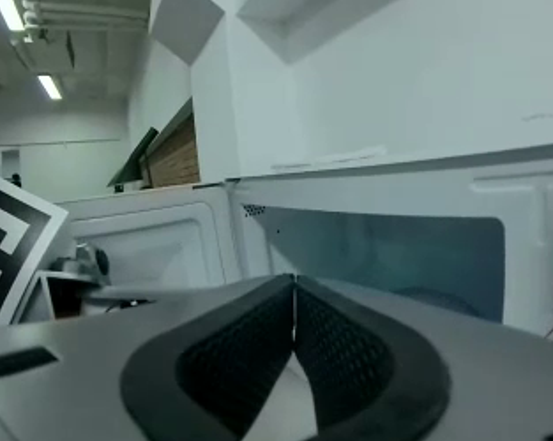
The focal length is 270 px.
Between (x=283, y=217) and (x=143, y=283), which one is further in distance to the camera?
(x=283, y=217)

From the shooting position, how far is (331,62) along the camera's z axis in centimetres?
56.1

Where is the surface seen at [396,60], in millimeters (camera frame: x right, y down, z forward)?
(236, -303, 422)

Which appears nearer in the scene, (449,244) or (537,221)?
(537,221)

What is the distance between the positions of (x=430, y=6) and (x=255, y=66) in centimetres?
47.2

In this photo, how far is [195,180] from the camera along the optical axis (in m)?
1.764

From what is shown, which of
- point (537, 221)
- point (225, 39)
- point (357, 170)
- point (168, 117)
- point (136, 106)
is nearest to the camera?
point (537, 221)

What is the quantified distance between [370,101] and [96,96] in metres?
6.415

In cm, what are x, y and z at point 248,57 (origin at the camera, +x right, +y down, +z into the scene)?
(-8.6, -44.0, 63.5)

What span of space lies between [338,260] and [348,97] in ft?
1.192

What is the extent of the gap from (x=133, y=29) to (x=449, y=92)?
330.7cm

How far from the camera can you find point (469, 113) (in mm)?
348

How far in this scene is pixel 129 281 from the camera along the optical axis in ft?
1.003

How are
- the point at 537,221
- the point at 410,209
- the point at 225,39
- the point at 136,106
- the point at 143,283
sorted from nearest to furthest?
the point at 537,221, the point at 410,209, the point at 143,283, the point at 225,39, the point at 136,106

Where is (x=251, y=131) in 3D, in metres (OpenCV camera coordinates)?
(-0.067, -0.228, 0.664)

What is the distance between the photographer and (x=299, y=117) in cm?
71.0

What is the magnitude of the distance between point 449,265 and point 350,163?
320 millimetres

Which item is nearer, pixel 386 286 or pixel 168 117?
pixel 386 286

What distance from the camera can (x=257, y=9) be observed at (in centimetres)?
58.1

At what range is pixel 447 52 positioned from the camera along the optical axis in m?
0.337

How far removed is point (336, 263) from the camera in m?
0.463

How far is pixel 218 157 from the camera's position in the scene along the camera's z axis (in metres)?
0.795

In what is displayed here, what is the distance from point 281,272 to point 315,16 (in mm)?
631
